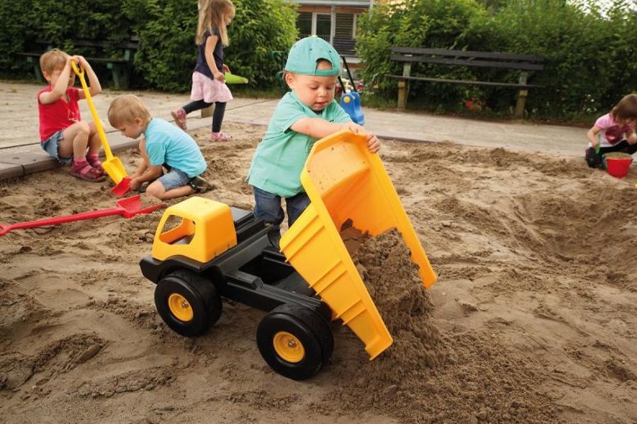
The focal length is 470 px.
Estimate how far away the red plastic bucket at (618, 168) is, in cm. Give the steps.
Edge pixels: (604, 161), (632, 161)
True span ≈ 22.6 cm
Apparent span = 632 - 604 = 28 px
Depth = focal length * true span / apparent span = 470 * 22.6 / 28 = 379.4 cm
